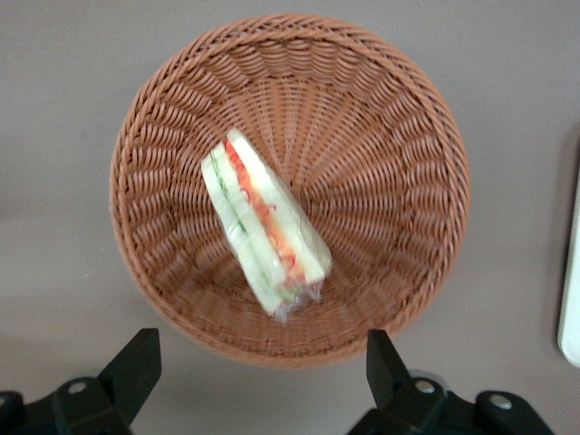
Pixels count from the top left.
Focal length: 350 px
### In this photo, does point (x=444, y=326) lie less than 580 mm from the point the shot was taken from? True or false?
True

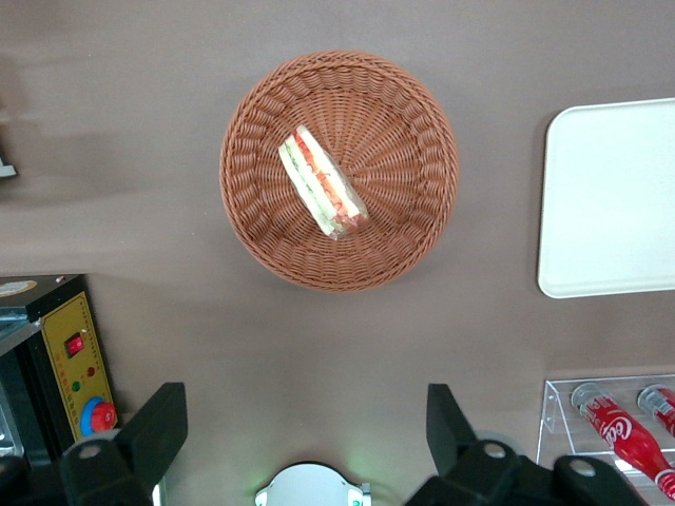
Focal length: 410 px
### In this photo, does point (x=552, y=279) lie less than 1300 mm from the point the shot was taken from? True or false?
True

